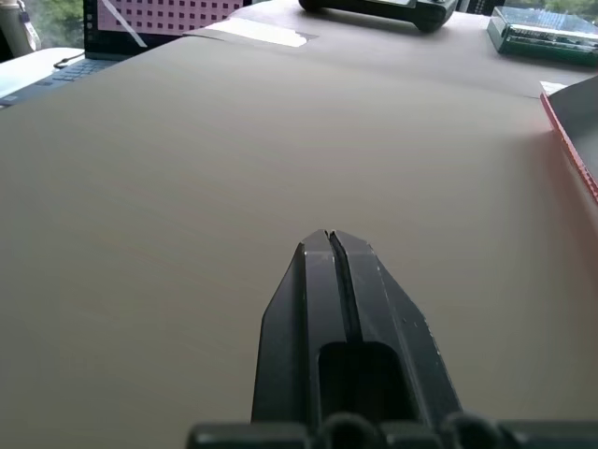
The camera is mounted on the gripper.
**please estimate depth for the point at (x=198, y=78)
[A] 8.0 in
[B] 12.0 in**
B

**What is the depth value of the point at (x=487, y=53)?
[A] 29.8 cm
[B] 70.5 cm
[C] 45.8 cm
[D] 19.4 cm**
C

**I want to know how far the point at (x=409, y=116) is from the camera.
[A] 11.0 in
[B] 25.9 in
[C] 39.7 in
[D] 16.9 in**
A

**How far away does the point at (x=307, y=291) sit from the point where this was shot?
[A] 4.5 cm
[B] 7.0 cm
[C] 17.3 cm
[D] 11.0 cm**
B

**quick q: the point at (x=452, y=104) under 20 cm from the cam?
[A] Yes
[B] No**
B

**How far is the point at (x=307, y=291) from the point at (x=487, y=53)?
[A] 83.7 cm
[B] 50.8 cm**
B

